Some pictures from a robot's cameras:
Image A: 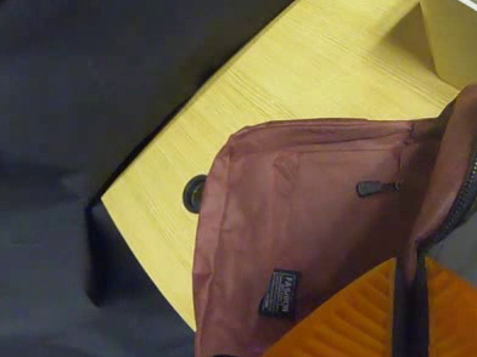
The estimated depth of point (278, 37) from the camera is 21 in.
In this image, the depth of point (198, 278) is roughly 14 in.
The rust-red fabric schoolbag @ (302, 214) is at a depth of 13 in.
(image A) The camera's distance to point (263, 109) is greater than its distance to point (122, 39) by 3 in.
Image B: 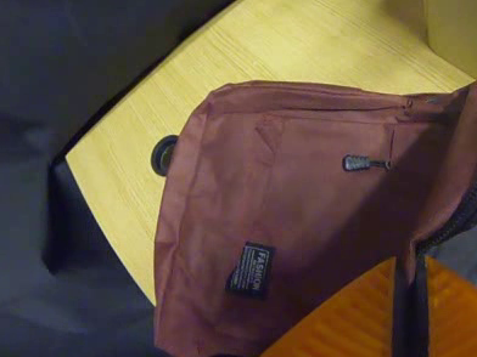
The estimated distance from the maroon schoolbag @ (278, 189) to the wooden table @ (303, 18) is 11 in.
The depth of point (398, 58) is 16 in.
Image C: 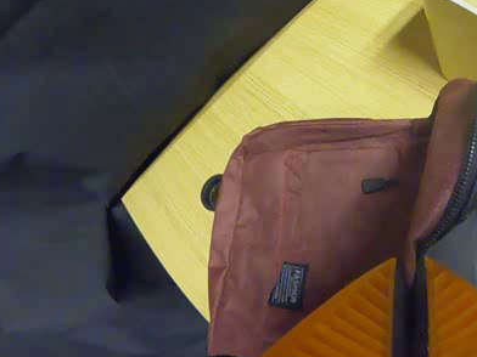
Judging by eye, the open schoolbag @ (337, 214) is 13 in from the camera.
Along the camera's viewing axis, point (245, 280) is 14 in out.
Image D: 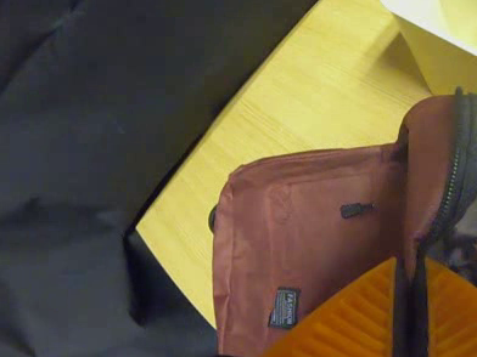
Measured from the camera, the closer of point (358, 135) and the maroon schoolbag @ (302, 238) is the maroon schoolbag @ (302, 238).
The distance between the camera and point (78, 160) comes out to 20 in.
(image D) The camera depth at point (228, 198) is 16 in.
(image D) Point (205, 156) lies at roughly 23 in from the camera.
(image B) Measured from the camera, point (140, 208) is 18 in away.
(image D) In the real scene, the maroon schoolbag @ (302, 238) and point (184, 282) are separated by 11 in, point to point.
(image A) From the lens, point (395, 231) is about 11 in away.
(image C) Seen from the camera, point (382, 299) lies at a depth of 5 in.
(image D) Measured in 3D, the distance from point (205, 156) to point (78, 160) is 8 in.
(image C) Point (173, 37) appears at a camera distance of 18 in.
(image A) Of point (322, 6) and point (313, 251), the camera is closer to point (313, 251).
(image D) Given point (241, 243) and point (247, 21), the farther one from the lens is point (247, 21).
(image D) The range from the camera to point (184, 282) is 22 in.
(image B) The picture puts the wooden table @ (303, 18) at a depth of 18 in.
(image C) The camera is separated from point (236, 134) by 21 in.
